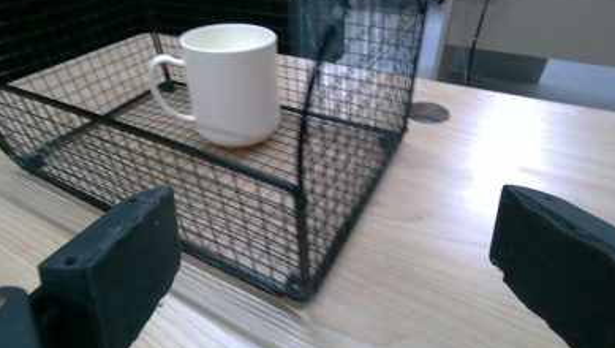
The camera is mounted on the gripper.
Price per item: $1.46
closer one? the spot at pixel (607, 117) / the white mug at pixel (226, 83)
=> The white mug at pixel (226, 83).
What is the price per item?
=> $1.46
What distance separates the spot at pixel (422, 339) from the camera (cm)?
=> ~19.0 cm.
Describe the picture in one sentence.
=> A white mug sits in a black wire mesh basket on a light wooden table, with dark gripper fingers at the left and right edges.
Determine whether the spot at pixel (106, 60) is located at a distance greater than 40 cm from the camera.
=> Yes.
Which one is farther, camera-wise: the spot at pixel (111, 228) or the spot at pixel (143, 109)?
=> The spot at pixel (143, 109).
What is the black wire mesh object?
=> A wire basket
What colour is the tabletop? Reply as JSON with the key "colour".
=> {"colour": "light brown"}
